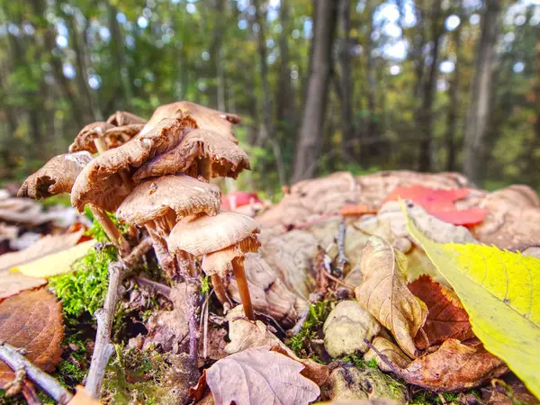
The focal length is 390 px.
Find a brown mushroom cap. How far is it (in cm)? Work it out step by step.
Location: (124, 161)
Edges: (72, 204), (189, 117)
Size in pixels = √((189 - 72)² + (204 - 117)²) = 146 px
Physical size ≈ 5.3 cm
Distance = focal length · physical size / size in pixels = 390 · 5.3 / 146 = 14.2 cm
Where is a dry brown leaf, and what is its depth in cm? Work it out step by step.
Location: (390, 293)
Edges: (369, 239), (415, 356)
Size in pixels = √((415 - 369)² + (356 - 239)²) = 126 px
Physical size ≈ 4.8 cm
Distance = focal length · physical size / size in pixels = 390 · 4.8 / 126 = 14.9 cm
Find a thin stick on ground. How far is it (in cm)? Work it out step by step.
Location: (108, 317)
Edges: (88, 392), (144, 239)
Size in pixels = √((144 - 88)² + (392 - 239)²) = 163 px
Physical size ≈ 5.7 cm
Distance = focal length · physical size / size in pixels = 390 · 5.7 / 163 = 13.6 cm
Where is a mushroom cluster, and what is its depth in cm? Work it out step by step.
Location: (161, 190)
Edges: (82, 130), (253, 251)
Size in pixels = √((253 - 82)² + (251 - 130)²) = 209 px
Physical size ≈ 8.0 cm
Distance = focal length · physical size / size in pixels = 390 · 8.0 / 209 = 14.9 cm
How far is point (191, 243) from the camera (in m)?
0.130
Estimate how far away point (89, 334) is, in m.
0.166
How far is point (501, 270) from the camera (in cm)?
13.8
